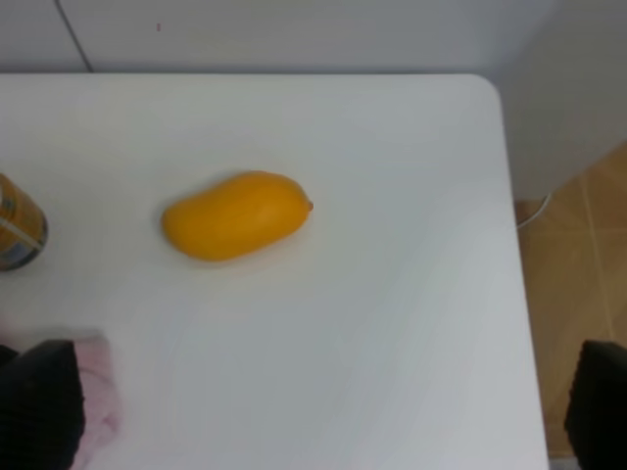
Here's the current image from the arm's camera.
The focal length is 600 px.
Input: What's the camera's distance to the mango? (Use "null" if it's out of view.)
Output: 47.8 cm
